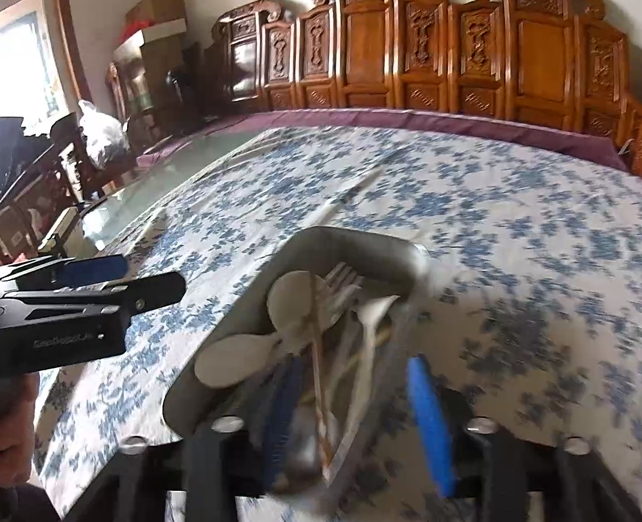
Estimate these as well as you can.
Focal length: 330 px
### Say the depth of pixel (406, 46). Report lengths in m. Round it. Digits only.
1.06

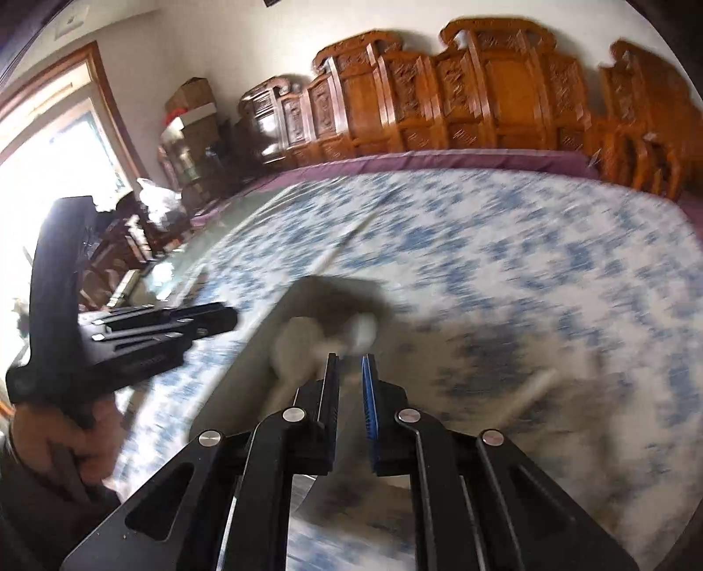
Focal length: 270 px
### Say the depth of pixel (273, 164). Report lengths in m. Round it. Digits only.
1.58

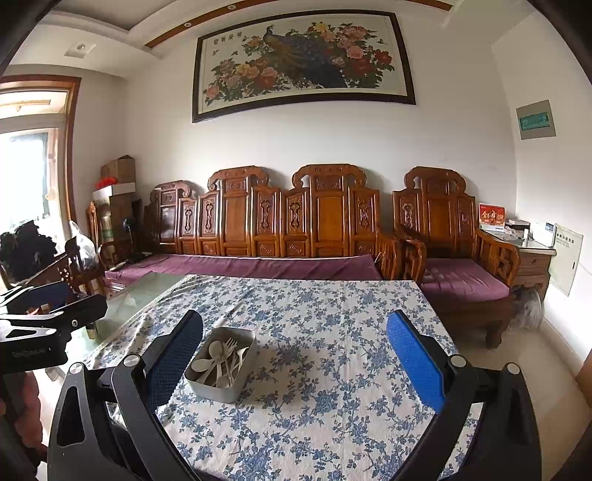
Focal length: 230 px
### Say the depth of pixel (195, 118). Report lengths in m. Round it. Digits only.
1.60

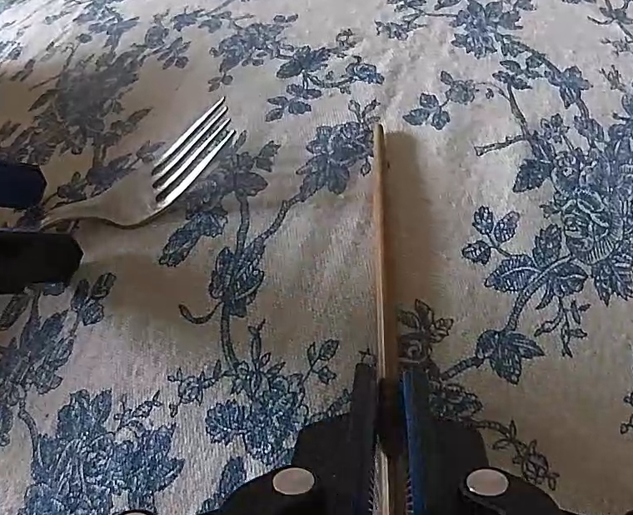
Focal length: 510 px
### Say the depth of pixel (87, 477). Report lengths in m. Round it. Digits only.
0.13

